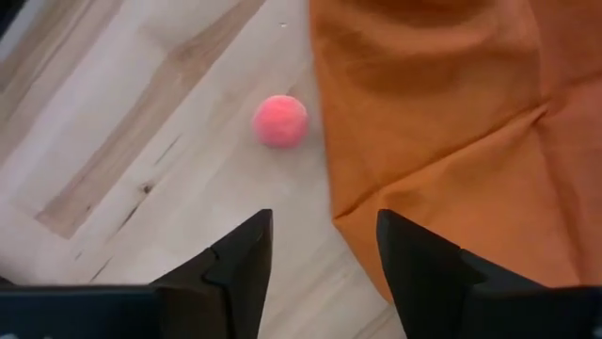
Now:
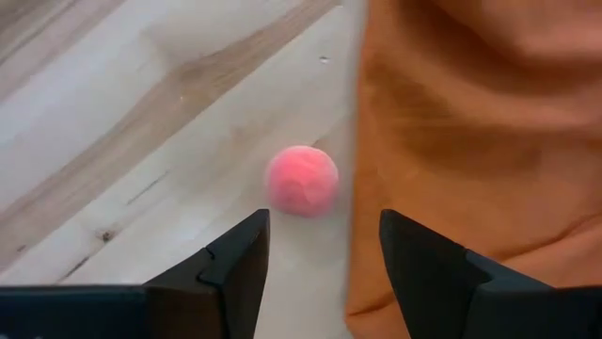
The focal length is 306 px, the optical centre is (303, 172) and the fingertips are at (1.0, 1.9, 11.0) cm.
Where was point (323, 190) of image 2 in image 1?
[297, 125]
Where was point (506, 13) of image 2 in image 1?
out of view
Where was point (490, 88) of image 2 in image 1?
[410, 25]
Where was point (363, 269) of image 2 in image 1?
[341, 183]
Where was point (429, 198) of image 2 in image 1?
[380, 119]
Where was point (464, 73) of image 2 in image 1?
[388, 17]
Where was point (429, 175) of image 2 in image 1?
[376, 102]
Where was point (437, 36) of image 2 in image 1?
out of view
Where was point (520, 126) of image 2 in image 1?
[437, 51]
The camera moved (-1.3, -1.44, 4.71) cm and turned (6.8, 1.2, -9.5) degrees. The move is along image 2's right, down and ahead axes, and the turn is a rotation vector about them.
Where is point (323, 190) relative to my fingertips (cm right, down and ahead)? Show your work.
Match in image 1: (297, 125)
Lens distortion: small
With the camera's turn undone = (297, 125) rotated by (-6.8, -1.2, 9.5) degrees = (295, 161)
Parallax in y = 161 - 190 = -29 px
Pixels from centre = 161 - 172 = -11 px
Depth = (focal length * move down - pixels from centre * move ahead) / parallax = (306 * (-1.44) - (-11) * 4.71) / (-29) = (-440.64 - (-51.81)) / (-29) = -388.83 / (-29) = 13.4 cm
Right of the camera = (x - centre x) * depth / focal length = (323 - 303) * 13.4 / 306 = 0.9 cm
Down from the camera = (y - centre y) * depth / focal length = (190 - 172) * 13.4 / 306 = 0.8 cm
From the fingertips = (right, down, depth) - fingertips = (0.9, 0.8, 13.4) - (1.0, 1.9, 11.0) = (-0.1, -1.1, 2.4) cm
Would closing now pinch that exact spot? no
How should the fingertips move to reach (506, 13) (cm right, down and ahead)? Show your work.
Match in image 1: out of view, so can't triangulate
Depth by eye ~ 11.1 cm
Right of the camera = (x - centre x) * depth / focal length = (506 - 303) * 11.1 / 306 = 7.4 cm
Down from the camera = (y - centre y) * depth / focal length = (13 - 172) * 11.1 / 306 = -5.8 cm
From the fingertips = (right, down, depth) - fingertips = (7.4, -5.8, 11.1) - (1.0, 1.9, 11.0) = (6.4, -7.7, 0.1) cm
Would closing now pinch that exact spot? no
